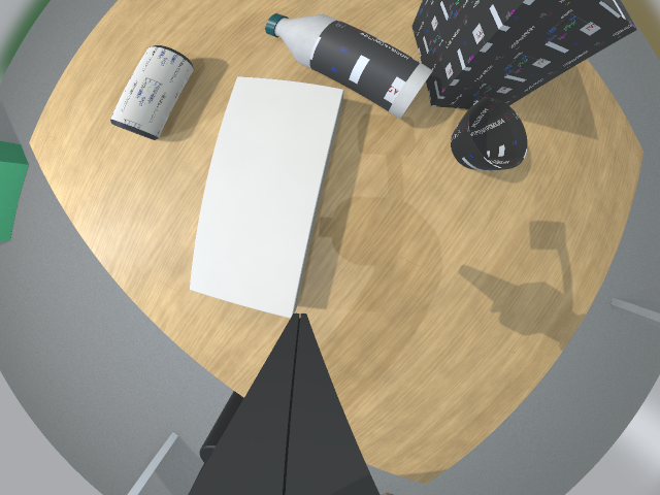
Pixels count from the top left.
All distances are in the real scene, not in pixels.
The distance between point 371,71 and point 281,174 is 13.7 centimetres.
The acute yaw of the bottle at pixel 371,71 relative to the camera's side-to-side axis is 33 degrees.
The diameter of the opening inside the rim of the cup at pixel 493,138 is 7.6 centimetres.
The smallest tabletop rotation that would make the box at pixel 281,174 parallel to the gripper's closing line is 78 degrees.
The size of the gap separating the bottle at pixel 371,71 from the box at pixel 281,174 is 1.1 centimetres.
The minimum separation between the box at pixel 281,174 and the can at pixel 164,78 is 8.0 centimetres.
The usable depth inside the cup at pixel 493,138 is 6.5 centimetres.
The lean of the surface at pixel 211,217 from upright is 90 degrees.
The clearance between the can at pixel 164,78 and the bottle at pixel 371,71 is 10.0 centimetres.
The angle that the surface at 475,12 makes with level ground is 90 degrees.
